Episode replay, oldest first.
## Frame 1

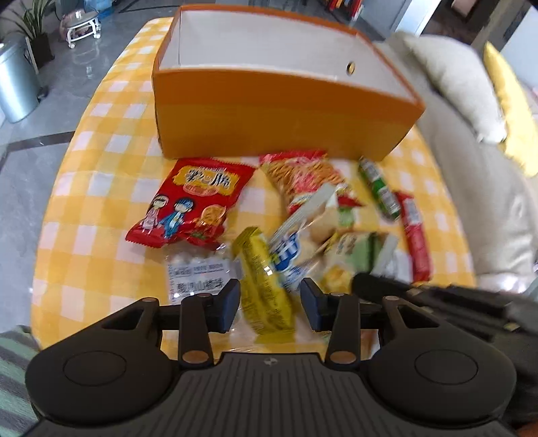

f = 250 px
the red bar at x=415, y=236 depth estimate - 27.1 centimeters
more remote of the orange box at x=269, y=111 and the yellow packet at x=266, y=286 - The orange box
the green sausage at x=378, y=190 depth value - 28.6 centimeters
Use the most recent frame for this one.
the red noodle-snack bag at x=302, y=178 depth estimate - 24.0 centimeters
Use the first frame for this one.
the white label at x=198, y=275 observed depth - 19.9 centimeters
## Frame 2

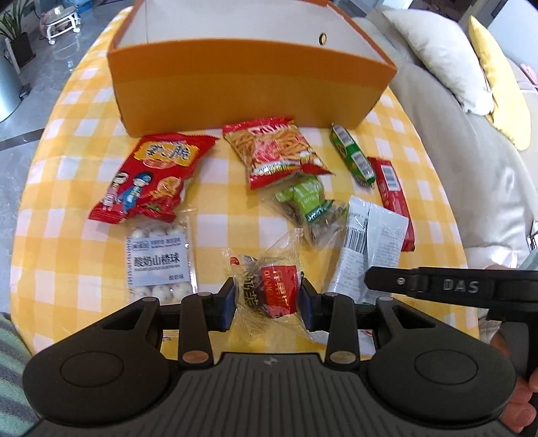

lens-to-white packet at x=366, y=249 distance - 21.3 centimeters
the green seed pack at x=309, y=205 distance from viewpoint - 21.4 centimeters
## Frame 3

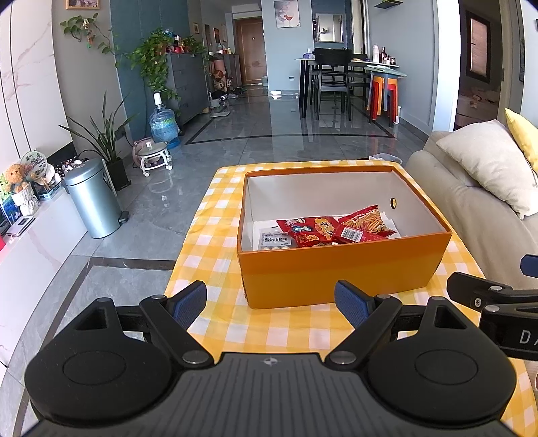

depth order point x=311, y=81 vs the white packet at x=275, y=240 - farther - Point x=311, y=81
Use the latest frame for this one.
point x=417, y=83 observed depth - 199.6 centimeters
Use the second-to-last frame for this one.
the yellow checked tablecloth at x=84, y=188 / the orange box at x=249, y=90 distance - 19.3 centimeters
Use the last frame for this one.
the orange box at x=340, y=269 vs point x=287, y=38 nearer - The orange box at x=340, y=269
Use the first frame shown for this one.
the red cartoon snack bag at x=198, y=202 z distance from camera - 20.9 centimeters
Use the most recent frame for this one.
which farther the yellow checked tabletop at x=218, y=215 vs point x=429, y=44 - Point x=429, y=44
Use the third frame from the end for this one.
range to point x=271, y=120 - 23.2 centimeters
